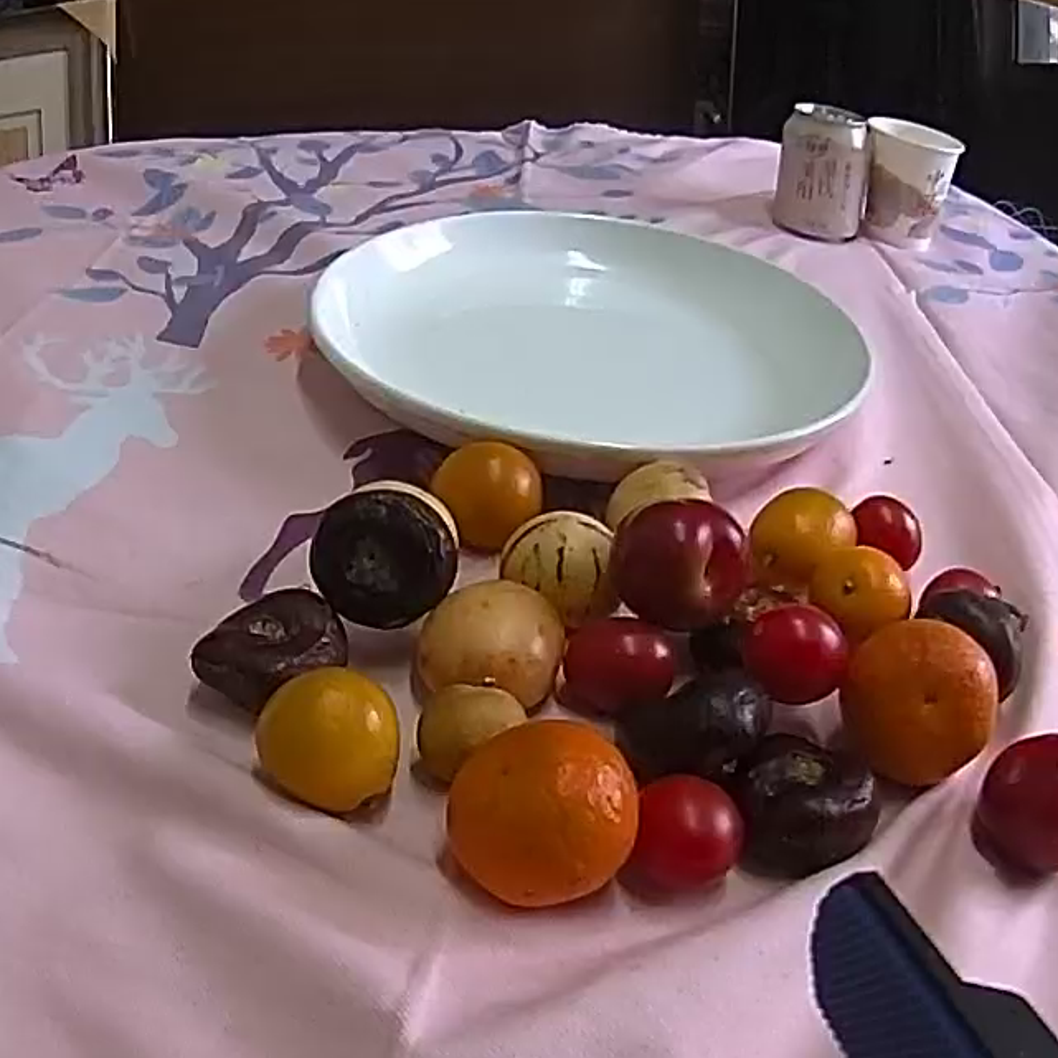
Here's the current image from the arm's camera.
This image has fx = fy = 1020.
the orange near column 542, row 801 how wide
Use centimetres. I'd estimate 4.5 centimetres.
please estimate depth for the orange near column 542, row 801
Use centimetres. Its depth is about 22.8 centimetres.
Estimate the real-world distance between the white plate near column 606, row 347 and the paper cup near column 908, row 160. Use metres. Roughly 0.337 metres in a straight line.
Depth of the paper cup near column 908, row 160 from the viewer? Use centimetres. The depth is 59.4 centimetres.
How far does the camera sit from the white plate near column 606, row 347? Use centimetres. Looks like 47.2 centimetres.
